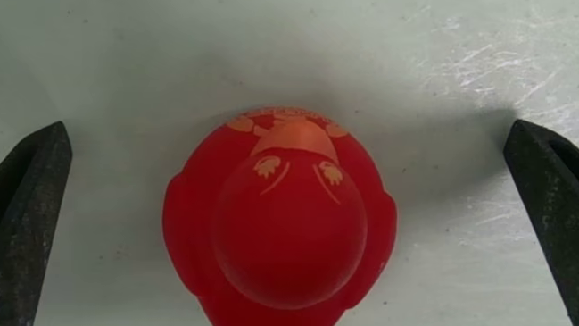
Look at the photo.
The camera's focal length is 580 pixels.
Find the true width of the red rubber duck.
About 44 millimetres
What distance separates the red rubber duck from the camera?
About 86 millimetres
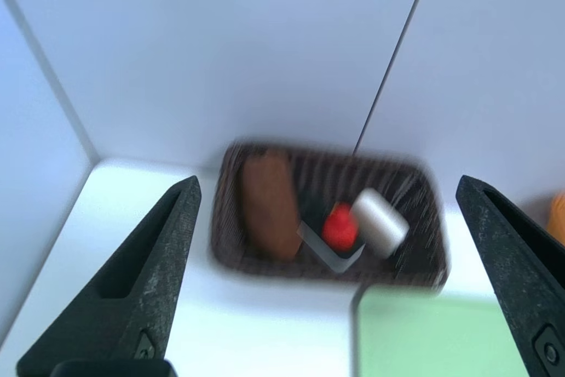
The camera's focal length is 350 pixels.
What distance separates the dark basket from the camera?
About 542 millimetres
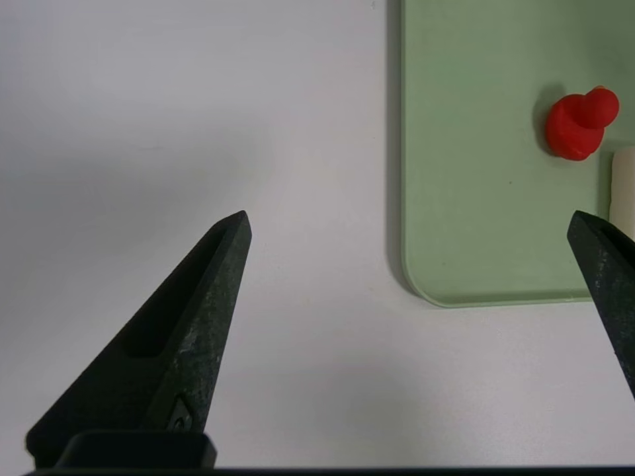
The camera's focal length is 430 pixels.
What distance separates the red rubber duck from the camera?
About 294 millimetres
